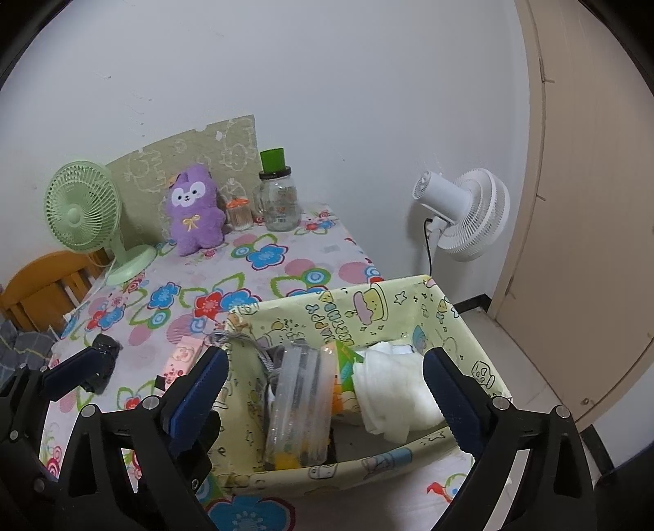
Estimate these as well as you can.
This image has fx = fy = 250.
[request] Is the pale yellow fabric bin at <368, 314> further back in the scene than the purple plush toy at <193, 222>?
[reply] No.
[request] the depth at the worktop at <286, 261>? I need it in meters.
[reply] 0.457 meters.
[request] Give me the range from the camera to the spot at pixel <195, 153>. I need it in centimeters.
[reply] 52.5 centimeters.
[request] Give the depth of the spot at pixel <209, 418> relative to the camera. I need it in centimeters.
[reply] 8.7 centimeters.
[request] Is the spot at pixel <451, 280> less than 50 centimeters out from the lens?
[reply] No.
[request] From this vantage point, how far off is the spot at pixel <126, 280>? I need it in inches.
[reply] 18.4 inches.
